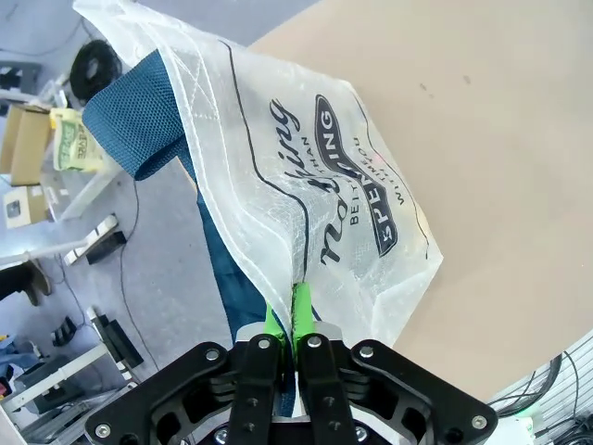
Estimate how far from the lens the surface at (89, 307) is.
A. 319.0 centimeters
B. 1242.6 centimeters
C. 161.7 centimeters
D. 629.6 centimeters
C.
Estimate how far from the lens the surface at (534, 281) is.
A. 70.1 centimeters
B. 35.4 centimeters
C. 9.0 centimeters
D. 17.9 centimeters
B.
Estimate how far from the lens the surface at (122, 255) is.
A. 99.8 centimeters
B. 149.4 centimeters
B.
Estimate how far from the lens the surface at (401, 77) is.
A. 8.2 centimeters
B. 4.0 centimeters
C. 17.2 centimeters
D. 35.7 centimeters
D.
Estimate how far from the lens the surface at (405, 98) is.
A. 36.0 centimeters
B. 72.5 centimeters
C. 17.9 centimeters
D. 8.9 centimeters
A.
Estimate how far from the lens the surface at (138, 276) is.
A. 375.3 centimeters
B. 236.6 centimeters
C. 149.1 centimeters
C.
